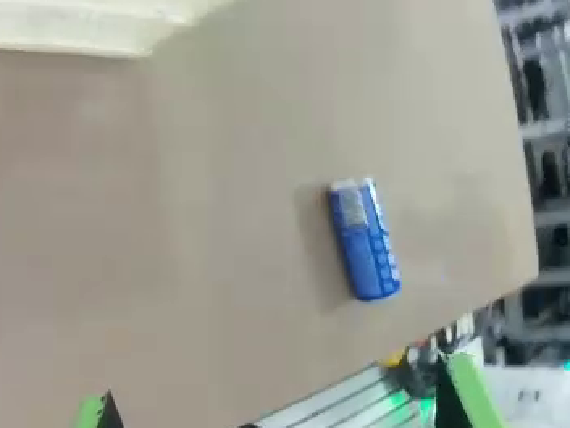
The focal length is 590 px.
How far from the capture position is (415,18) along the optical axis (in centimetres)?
84.1

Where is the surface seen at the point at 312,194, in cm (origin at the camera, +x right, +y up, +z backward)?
(3.0, 2.1, -63.4)

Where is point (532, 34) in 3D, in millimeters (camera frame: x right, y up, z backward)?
(1640, 1179, -3517)

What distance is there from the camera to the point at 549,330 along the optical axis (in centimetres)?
281.1

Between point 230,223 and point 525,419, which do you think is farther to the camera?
point 525,419

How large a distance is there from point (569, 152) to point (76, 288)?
3.671 m

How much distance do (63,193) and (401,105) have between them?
1.617 ft

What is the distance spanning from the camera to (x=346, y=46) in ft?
2.326

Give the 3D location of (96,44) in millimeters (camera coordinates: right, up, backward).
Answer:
(-151, 137, -441)

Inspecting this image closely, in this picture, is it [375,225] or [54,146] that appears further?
[375,225]

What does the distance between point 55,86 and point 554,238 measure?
312.8 cm

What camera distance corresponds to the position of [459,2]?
95.5cm

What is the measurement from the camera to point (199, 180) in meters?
0.531

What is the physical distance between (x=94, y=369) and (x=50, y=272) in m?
0.085

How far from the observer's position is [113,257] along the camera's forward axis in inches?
18.16

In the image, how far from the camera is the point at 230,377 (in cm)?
52.7

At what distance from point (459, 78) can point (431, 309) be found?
1.265 feet

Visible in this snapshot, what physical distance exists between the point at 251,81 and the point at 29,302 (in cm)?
31.6

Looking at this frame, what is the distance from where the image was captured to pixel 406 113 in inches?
30.85

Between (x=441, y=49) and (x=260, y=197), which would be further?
(x=441, y=49)

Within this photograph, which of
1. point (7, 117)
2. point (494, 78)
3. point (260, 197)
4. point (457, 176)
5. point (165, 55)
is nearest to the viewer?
point (7, 117)

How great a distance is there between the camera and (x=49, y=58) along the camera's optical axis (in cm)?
43.8

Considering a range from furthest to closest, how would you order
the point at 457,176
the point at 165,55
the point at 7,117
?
the point at 457,176 > the point at 165,55 > the point at 7,117
